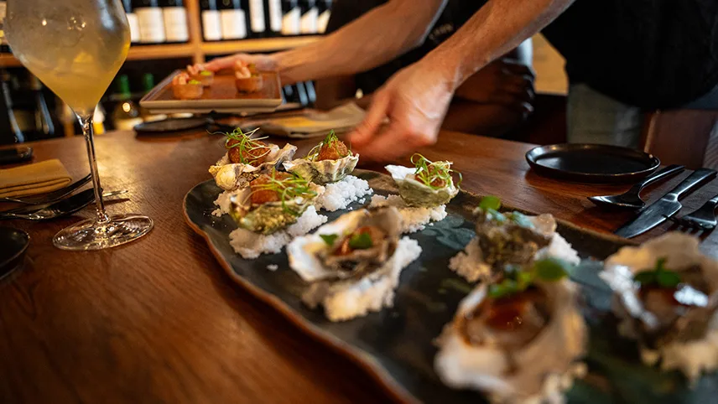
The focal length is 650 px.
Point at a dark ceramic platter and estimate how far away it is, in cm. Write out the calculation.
Position in the image: (591, 163)
Opposite edges: (526, 160), (658, 165)
Apparent span = √((658 - 526)² + (165 - 160)²) = 132 px
Actual span ≈ 16.1 cm
Depth = focal length · actual span / apparent span = 650 · 16.1 / 132 = 79.3 cm
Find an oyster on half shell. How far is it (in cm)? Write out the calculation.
Position in the image: (352, 264)
Opposite edges: (302, 296), (406, 237)
Apparent span = √((406 - 302)² + (296 - 237)²) = 120 px
Actual span ≈ 9.0 cm
Depth = focal length · actual span / apparent span = 650 · 9.0 / 120 = 48.8 cm
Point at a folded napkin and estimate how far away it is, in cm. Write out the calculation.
Position in the image: (315, 122)
Opposite edges: (262, 130), (363, 116)
Apparent span = √((363 - 262)² + (130 - 116)²) = 102 px
Actual span ≈ 16.6 cm
Depth = focal length · actual span / apparent span = 650 · 16.6 / 102 = 105.8 cm
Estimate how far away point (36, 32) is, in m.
0.57
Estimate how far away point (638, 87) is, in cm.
116.3
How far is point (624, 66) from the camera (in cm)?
116.3
